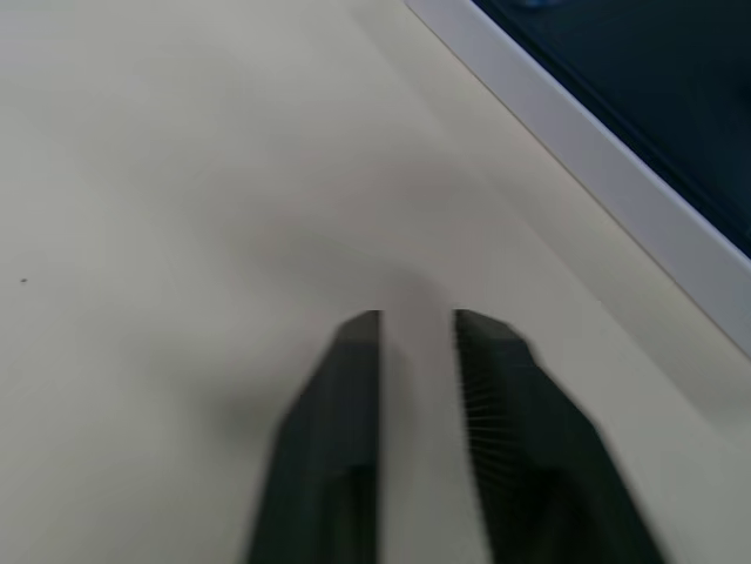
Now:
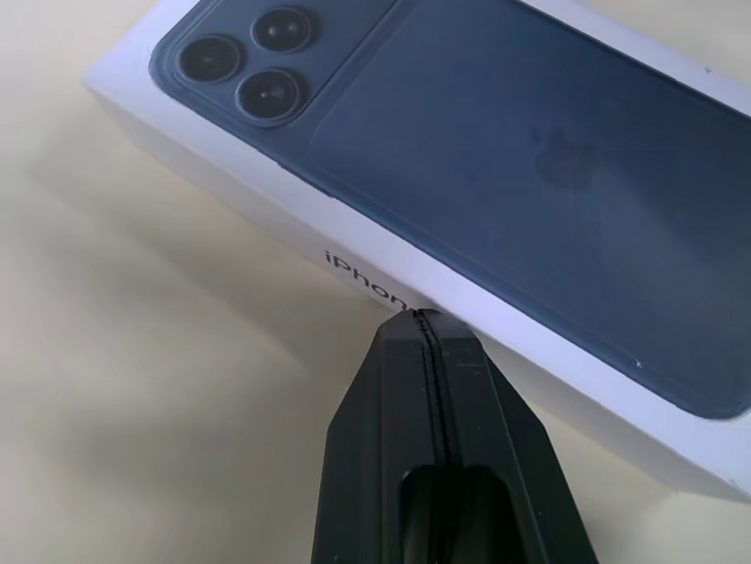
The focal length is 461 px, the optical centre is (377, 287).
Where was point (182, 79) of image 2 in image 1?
out of view
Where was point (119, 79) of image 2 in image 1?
out of view
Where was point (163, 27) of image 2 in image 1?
out of view
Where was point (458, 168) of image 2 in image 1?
out of view
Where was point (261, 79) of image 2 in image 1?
out of view
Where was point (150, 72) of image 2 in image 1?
out of view
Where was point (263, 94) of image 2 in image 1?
out of view
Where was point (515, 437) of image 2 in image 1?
on the gripper
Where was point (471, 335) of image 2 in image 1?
on the gripper
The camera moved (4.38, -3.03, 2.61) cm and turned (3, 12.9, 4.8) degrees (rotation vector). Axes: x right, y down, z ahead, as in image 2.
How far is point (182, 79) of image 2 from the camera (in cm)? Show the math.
Match in image 1: out of view, so can't triangulate
Depth by eye ≈ 9.8 cm
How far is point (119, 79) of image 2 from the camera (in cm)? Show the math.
Match in image 1: out of view, so can't triangulate
Depth by eye ≈ 9.6 cm
